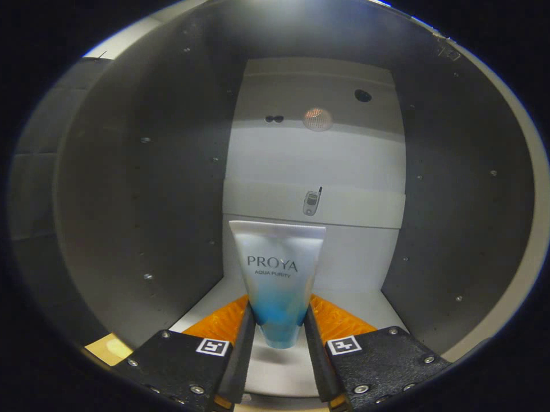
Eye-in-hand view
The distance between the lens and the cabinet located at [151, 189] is 168 millimetres.
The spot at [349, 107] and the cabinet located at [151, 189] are 372 millimetres apart.
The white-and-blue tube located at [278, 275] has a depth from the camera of 91 millimetres.
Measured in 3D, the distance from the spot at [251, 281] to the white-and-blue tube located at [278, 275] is 18 millimetres.
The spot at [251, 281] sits 97 millimetres from the camera.
